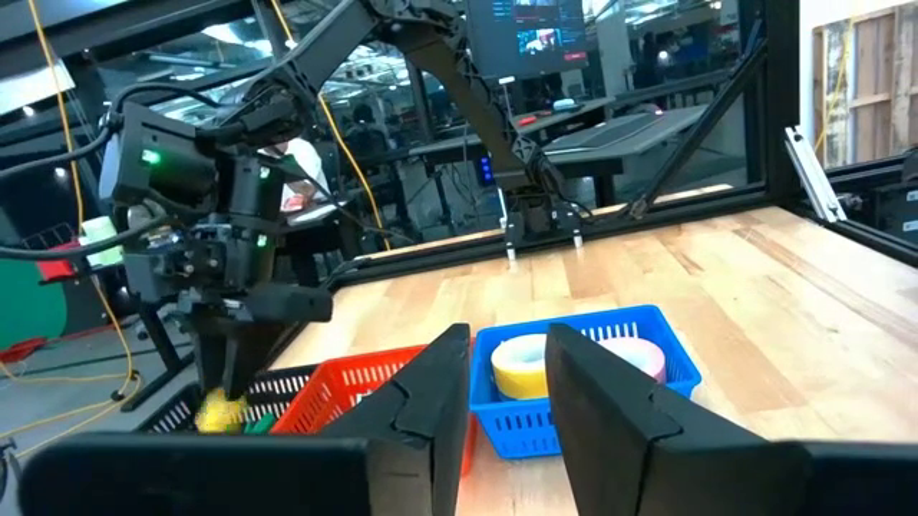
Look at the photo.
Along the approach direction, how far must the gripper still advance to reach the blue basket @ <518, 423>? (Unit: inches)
6.4 inches
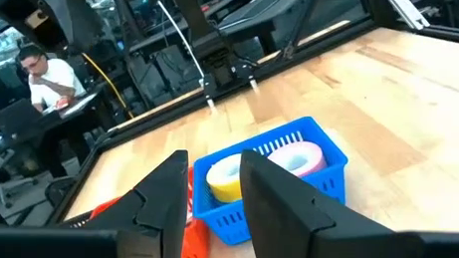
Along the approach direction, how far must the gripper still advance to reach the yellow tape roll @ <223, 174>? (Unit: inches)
8.8 inches
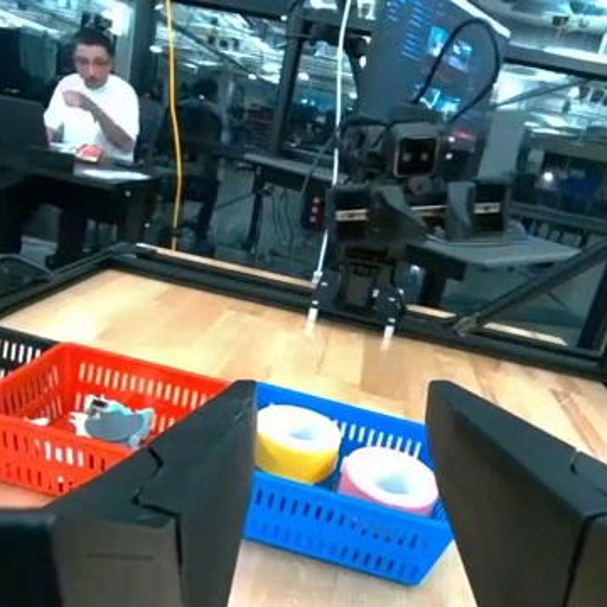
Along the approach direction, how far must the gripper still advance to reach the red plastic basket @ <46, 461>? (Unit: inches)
7.0 inches
